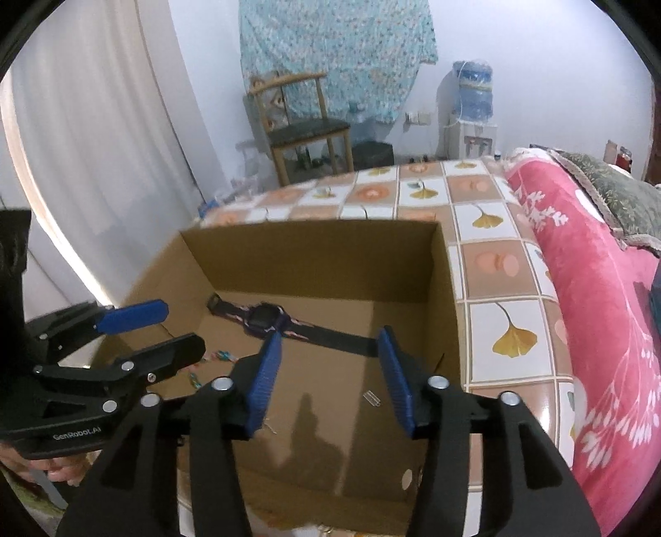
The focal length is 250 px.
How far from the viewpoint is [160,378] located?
0.097m

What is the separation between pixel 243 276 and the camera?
30.8 cm

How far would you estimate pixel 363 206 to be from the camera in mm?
432

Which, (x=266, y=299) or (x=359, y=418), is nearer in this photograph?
(x=359, y=418)

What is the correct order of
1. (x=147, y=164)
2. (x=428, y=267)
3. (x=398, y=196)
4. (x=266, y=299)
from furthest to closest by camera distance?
(x=147, y=164)
(x=398, y=196)
(x=266, y=299)
(x=428, y=267)

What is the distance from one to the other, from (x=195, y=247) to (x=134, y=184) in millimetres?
1240

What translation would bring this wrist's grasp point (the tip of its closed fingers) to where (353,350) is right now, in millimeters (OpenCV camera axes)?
(25, 41, 118)

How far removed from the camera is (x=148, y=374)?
0.297 ft

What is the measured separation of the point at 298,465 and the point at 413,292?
20.8cm

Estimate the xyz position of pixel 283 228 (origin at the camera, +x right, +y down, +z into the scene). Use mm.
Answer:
(-44, -43, 241)

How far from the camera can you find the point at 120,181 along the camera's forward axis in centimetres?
93.1

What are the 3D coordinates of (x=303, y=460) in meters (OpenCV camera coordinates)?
(-0.021, 0.165, 0.178)

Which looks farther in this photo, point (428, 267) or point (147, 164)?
point (147, 164)

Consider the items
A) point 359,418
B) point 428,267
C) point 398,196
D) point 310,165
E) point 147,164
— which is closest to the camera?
point 359,418

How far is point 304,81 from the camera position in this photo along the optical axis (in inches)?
53.80

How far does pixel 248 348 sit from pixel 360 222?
184 millimetres

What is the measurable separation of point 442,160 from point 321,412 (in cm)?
183.3

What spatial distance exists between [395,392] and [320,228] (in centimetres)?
17.3

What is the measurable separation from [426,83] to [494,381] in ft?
5.760

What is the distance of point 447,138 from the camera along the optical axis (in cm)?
142.8

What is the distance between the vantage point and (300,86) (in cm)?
139.4

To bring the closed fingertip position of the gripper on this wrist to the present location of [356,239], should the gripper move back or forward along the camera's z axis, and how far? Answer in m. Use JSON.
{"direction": "forward", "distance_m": 0.100}

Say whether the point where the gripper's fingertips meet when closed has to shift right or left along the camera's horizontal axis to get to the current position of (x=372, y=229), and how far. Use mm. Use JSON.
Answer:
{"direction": "right", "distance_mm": 38}

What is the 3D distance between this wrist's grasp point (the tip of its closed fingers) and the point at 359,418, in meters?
0.119

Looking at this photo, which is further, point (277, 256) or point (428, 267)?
point (277, 256)

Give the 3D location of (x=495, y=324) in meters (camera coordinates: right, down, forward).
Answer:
(0.175, 0.054, 0.220)

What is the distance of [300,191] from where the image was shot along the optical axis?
0.530m
